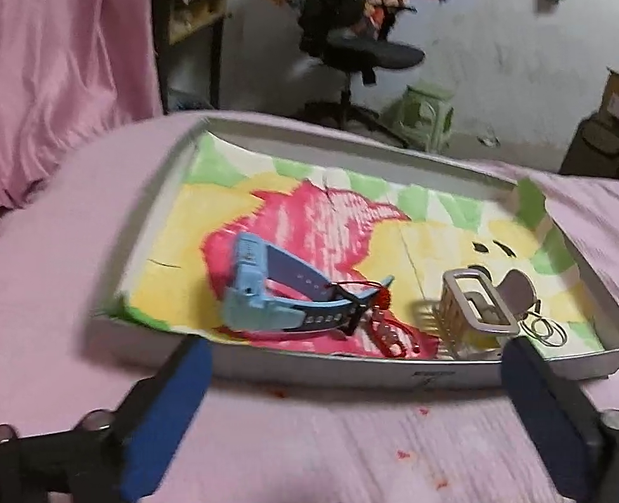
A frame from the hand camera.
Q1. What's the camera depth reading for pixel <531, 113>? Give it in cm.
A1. Approximately 208.0 cm

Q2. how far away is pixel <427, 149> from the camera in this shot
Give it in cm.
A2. Approximately 185.9 cm

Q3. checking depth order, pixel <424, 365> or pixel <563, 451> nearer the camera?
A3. Pixel <563, 451>

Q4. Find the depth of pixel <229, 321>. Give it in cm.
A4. Approximately 19.3 cm

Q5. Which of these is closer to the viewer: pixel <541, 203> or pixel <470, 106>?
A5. Pixel <541, 203>

